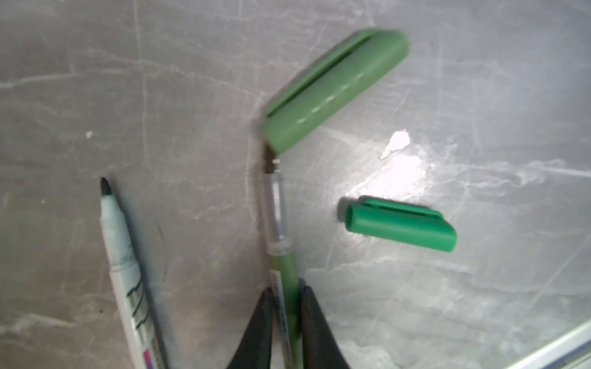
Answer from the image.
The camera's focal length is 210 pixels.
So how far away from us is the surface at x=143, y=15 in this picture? I'd say 7.7 centimetres.
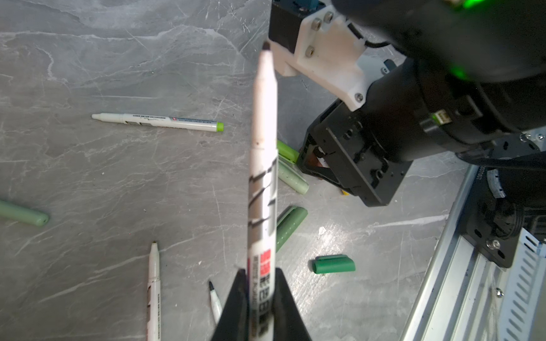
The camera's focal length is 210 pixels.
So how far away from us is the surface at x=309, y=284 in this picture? I'd say 22.1 centimetres.
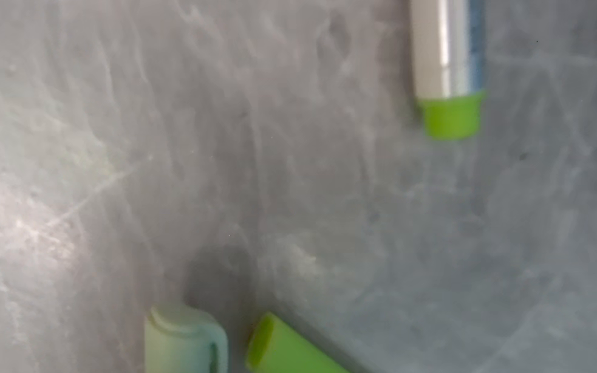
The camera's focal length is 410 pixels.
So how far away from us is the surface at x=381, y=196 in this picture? I'd say 9.6 centimetres.
